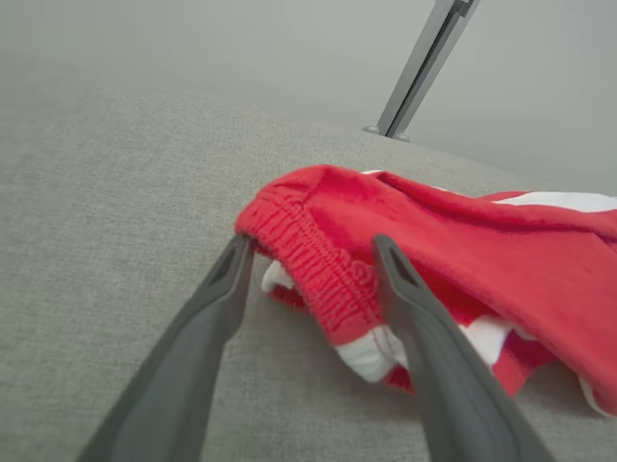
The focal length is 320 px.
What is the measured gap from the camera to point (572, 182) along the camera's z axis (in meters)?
0.732

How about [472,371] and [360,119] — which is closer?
[472,371]

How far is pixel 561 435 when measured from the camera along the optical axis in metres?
0.157

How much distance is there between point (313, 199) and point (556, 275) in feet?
0.500

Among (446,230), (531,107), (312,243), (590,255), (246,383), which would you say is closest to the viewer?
(312,243)

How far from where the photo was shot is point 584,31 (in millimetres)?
496

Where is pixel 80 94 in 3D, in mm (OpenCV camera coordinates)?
(-187, -113, 258)

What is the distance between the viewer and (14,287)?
141mm

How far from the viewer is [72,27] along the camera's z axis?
51.3 centimetres

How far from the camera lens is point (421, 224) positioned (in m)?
0.156

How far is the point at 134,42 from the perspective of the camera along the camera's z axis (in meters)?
0.529

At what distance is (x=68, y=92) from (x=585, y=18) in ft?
2.462

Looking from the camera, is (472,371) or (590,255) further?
(590,255)

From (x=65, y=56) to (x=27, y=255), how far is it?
1.909 ft

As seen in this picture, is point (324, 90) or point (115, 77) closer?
point (115, 77)

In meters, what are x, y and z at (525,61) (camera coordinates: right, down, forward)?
(0.400, -0.313, 0.539)

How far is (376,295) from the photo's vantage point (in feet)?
0.344

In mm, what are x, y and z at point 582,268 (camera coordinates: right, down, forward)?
(167, 23, 180)

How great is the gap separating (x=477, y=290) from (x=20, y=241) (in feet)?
0.706

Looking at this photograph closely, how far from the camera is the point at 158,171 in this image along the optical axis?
0.210 m

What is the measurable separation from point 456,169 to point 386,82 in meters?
0.320

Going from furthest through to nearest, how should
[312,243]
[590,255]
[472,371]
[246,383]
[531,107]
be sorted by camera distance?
1. [531,107]
2. [590,255]
3. [246,383]
4. [312,243]
5. [472,371]
